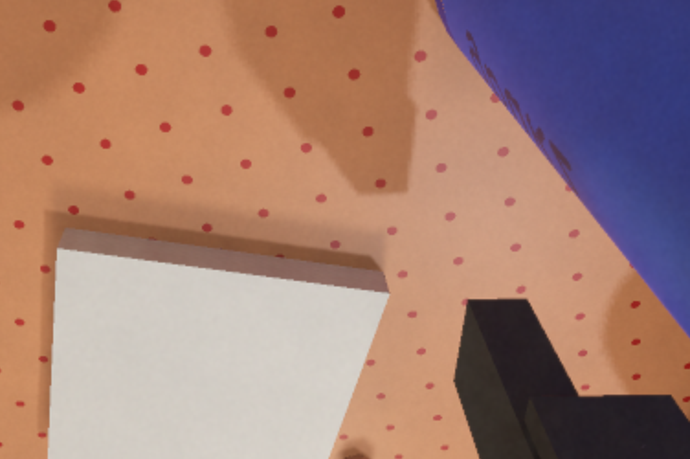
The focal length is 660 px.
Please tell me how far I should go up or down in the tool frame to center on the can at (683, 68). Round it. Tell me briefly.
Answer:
Looks like 8 centimetres up.
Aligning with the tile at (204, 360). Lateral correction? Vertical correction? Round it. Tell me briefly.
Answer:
Roughly 1 centimetre to the left and 3 centimetres down.
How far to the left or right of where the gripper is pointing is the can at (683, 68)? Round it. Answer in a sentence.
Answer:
My estimate is 4 centimetres to the right.
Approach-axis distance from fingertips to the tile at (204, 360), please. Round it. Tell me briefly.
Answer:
Looks like 3 centimetres.
